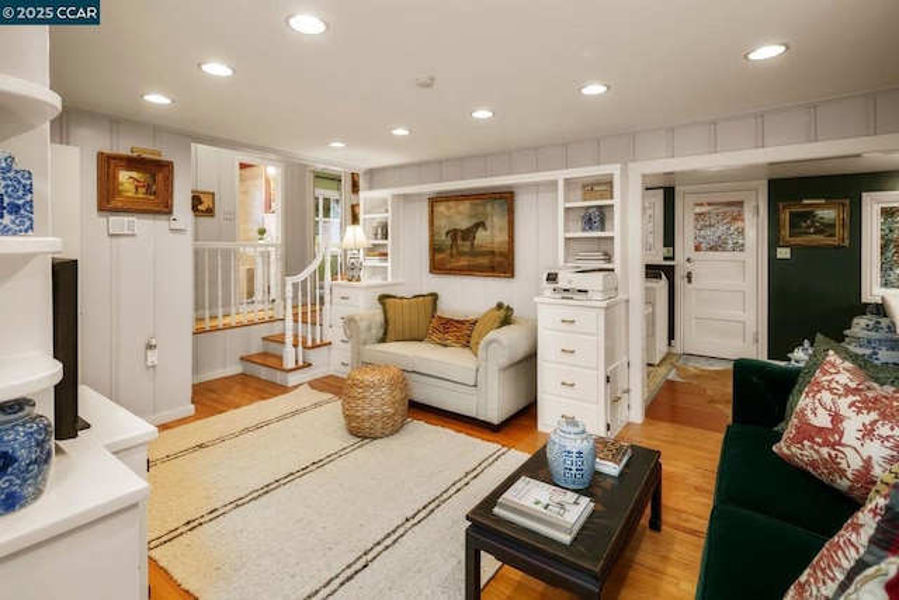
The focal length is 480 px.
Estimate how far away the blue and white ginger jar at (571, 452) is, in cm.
175.3
